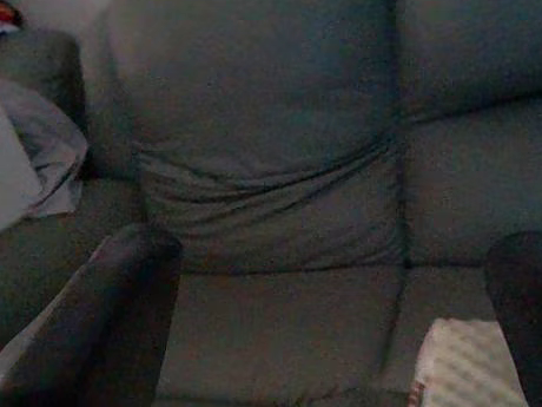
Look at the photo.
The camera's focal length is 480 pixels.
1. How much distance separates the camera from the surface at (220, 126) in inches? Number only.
31
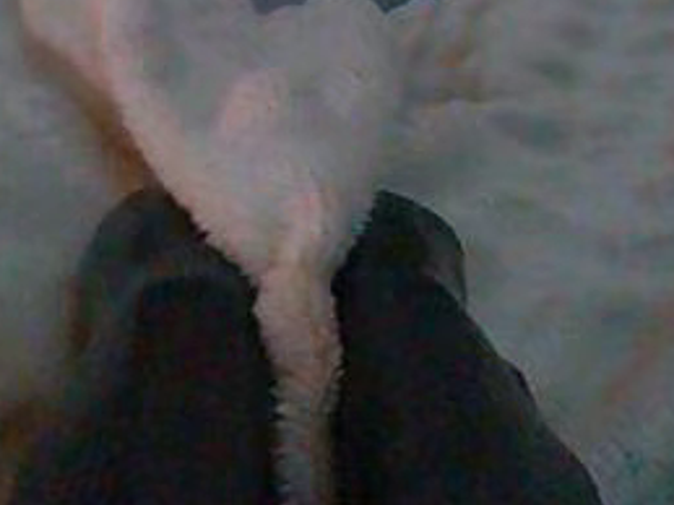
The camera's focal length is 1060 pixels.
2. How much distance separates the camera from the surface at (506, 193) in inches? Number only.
5
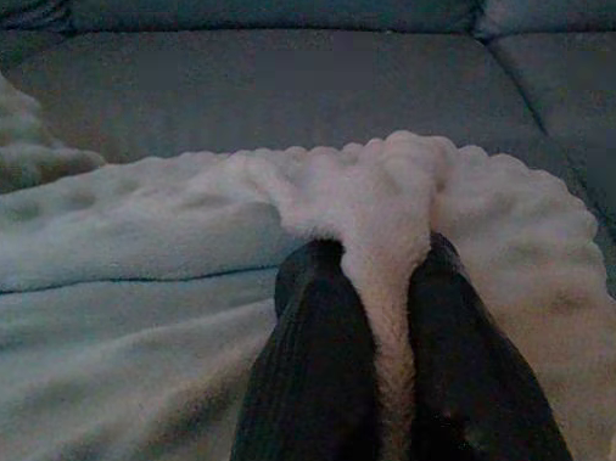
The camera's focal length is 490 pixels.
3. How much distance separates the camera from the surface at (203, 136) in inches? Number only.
17
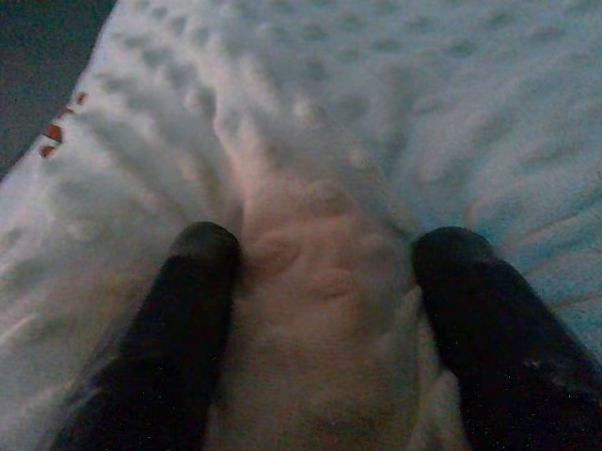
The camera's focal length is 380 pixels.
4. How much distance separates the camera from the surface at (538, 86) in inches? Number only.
4
